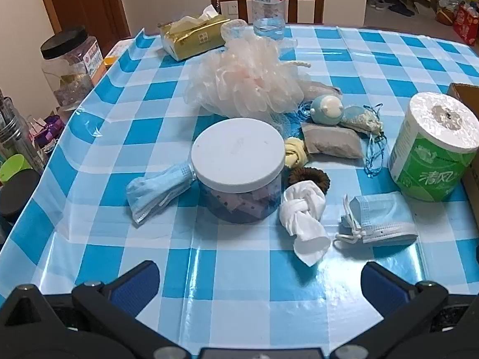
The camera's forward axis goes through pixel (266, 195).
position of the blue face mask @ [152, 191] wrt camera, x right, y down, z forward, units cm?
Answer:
-12.4, 0.1, 33.8
